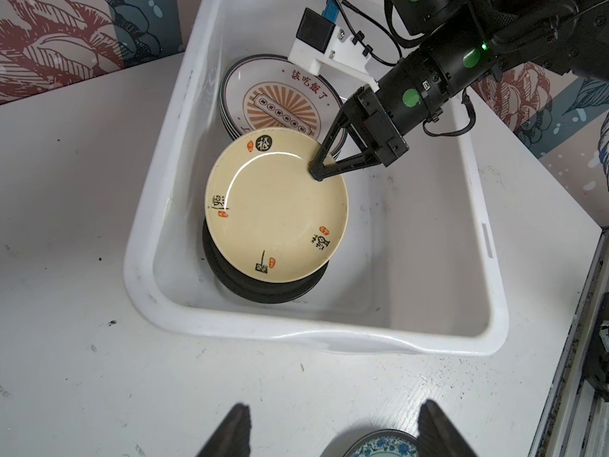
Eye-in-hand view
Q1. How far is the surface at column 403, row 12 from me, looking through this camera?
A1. 0.265 m

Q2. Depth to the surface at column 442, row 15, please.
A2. 0.253 m

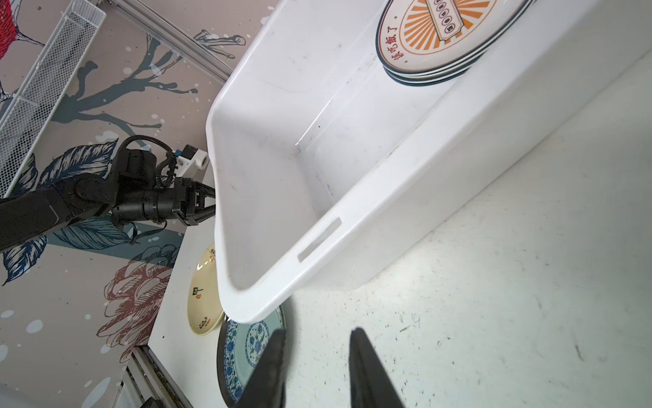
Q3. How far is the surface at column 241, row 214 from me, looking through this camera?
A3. 0.287 m

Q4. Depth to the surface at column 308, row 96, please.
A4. 0.419 m

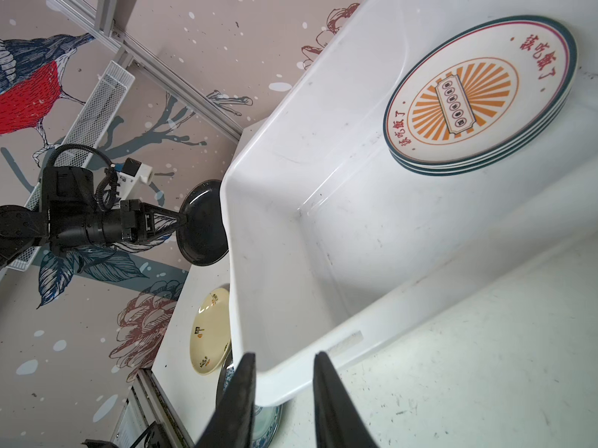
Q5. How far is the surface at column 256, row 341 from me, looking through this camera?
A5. 0.242 m

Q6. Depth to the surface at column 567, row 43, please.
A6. 0.248 m

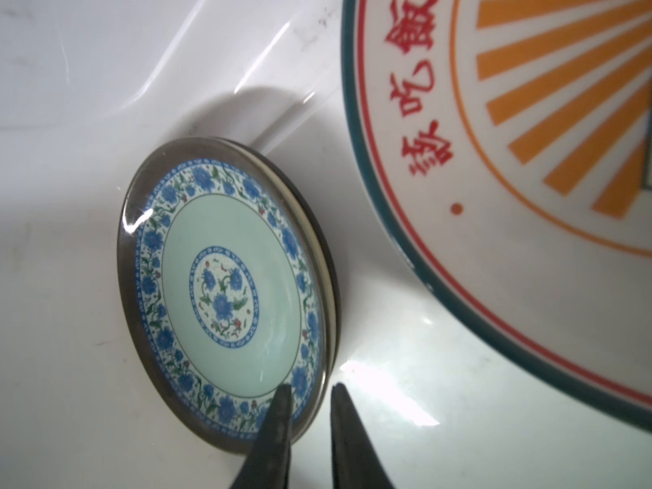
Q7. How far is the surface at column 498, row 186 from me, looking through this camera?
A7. 0.080 m

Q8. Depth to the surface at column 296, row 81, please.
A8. 0.118 m

